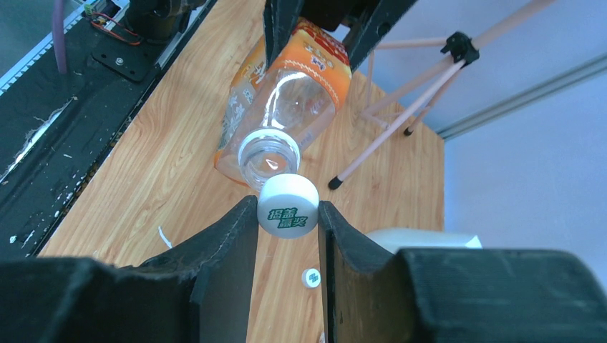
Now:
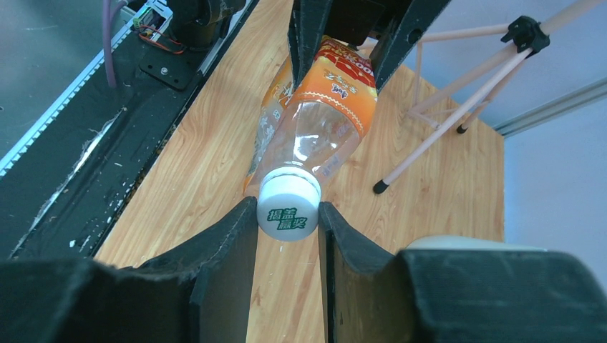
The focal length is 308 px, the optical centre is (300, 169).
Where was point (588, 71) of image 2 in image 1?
[510, 84]
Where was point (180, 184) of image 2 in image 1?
[136, 177]
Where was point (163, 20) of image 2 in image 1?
[118, 9]
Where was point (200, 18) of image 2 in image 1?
[158, 10]
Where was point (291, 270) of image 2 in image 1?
hidden
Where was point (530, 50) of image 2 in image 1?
[463, 61]
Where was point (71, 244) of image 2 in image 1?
[12, 239]
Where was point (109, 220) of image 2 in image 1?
[57, 214]
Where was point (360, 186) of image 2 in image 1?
[316, 182]
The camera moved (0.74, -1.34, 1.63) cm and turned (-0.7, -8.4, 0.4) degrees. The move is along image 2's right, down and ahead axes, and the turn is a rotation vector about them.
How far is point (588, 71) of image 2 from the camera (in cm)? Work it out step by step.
Match in image 1: (510, 84)
Lens distortion: small
With the camera's turn undone = (510, 84) rotated by (0.7, 8.4, -0.4) degrees = (584, 67)
Disparity in x = 584 - 588 = -4 px, too small to triangulate
Estimated depth: about 65.9 cm
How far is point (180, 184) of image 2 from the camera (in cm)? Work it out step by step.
Match in image 1: (136, 177)
Lens distortion: small
With the camera's turn undone = (136, 177) rotated by (0.7, 8.4, -0.4) degrees = (190, 174)
Disparity in x = 190 - 180 = 10 px
Pixels from centre = 190 - 300 = -110 px
Depth = (focal length * move right - pixels from centre * move ahead) / disparity = (308 * 0.74 - (-110) * 1.63) / 10 = (227.92 - (-179.3)) / 10 = 407.22 / 10 = 40.7 cm
